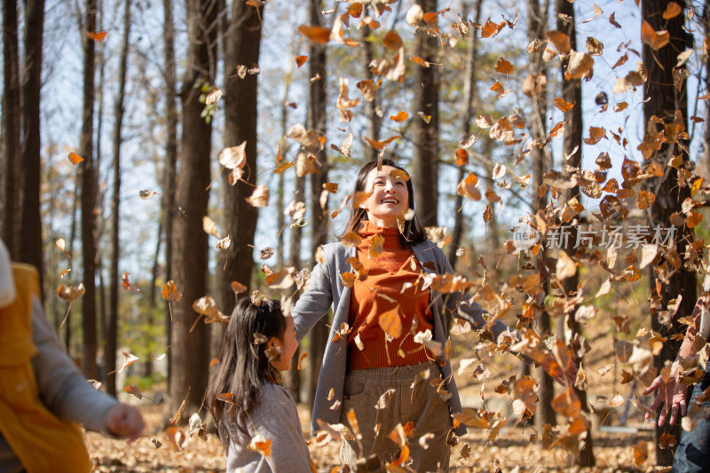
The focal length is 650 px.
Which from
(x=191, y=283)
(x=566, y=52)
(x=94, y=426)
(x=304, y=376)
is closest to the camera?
(x=94, y=426)

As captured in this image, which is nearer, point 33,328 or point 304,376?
point 33,328

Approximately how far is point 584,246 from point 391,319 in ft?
2.67

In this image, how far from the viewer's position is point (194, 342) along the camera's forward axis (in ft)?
23.7

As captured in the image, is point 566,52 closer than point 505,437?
Yes

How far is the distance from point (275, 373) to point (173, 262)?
504 centimetres

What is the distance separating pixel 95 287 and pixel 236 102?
5.42m

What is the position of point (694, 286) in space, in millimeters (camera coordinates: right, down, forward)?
(2047, 300, 3922)

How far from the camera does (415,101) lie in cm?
752

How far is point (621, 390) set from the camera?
11586 mm

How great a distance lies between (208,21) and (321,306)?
582cm

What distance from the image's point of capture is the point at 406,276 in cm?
280

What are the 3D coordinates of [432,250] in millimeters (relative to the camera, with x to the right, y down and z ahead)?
(358, 65, 2994)

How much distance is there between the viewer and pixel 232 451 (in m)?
2.39

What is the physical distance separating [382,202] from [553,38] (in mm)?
967

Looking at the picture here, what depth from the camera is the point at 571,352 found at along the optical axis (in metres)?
2.37

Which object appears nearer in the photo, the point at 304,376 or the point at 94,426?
the point at 94,426

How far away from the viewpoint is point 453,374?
2.98 m

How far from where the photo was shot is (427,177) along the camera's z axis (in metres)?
7.80

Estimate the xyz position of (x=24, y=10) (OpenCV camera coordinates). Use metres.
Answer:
(-3.56, -2.44, 7.01)

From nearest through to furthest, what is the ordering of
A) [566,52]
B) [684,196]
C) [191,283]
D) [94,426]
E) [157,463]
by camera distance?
[94,426] → [566,52] → [684,196] → [157,463] → [191,283]

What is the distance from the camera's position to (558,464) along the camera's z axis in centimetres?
538

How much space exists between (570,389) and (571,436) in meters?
0.16
